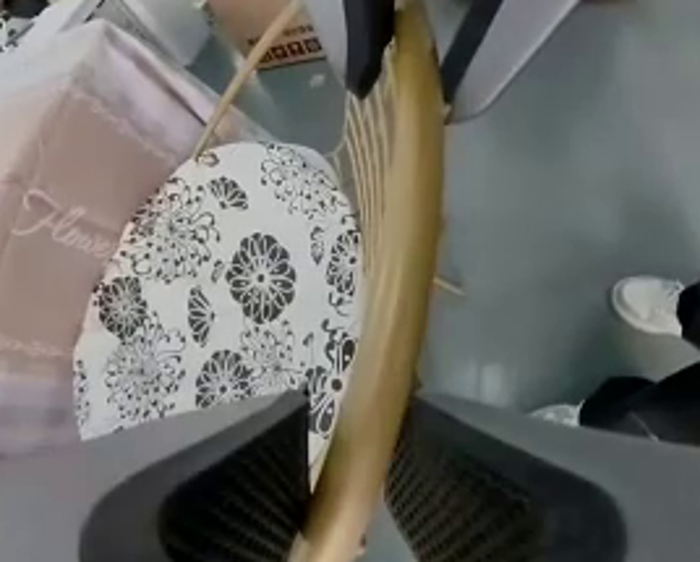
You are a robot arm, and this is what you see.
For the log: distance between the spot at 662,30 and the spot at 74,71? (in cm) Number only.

137.0

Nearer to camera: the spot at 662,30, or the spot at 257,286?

spot at 257,286

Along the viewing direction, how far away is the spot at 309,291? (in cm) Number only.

36.3

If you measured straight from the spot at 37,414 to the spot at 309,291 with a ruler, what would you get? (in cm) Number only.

40.5

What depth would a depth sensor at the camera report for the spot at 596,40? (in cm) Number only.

85.1

